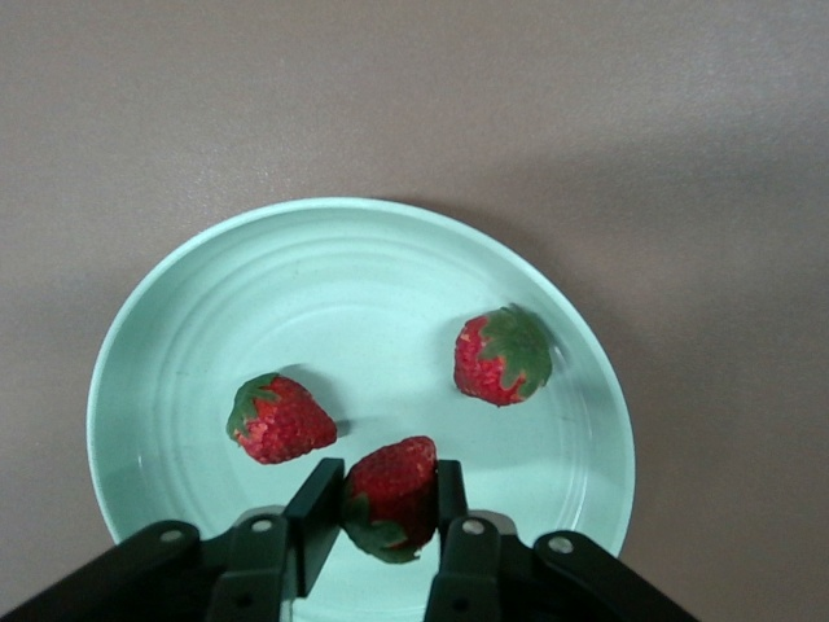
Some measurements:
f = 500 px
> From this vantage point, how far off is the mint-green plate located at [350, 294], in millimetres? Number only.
185
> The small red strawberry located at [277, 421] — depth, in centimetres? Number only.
17.3
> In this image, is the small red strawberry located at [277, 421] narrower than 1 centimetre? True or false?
false
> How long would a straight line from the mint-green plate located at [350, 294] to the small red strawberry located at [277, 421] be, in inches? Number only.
2.0
